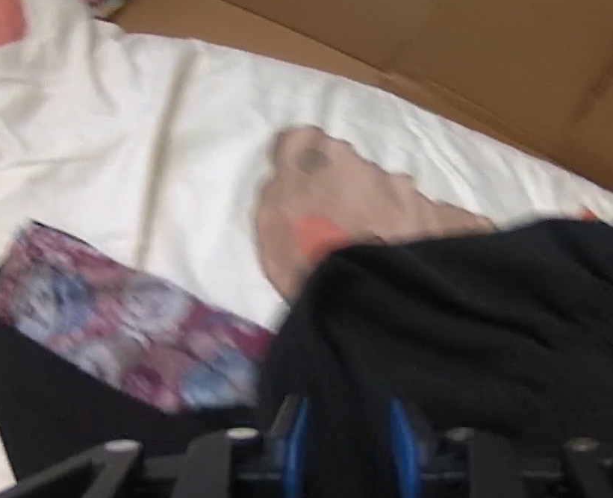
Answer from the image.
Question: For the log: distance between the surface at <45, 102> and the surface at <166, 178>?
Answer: about 0.105 m

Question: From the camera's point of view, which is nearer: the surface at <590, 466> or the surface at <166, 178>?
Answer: the surface at <590, 466>

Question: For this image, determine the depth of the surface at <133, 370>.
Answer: about 0.231 m

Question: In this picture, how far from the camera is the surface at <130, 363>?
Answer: about 0.233 m

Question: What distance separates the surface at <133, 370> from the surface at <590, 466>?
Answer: about 0.199 m

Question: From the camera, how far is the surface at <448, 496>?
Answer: about 0.085 m

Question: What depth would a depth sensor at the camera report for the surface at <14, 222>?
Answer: about 0.284 m

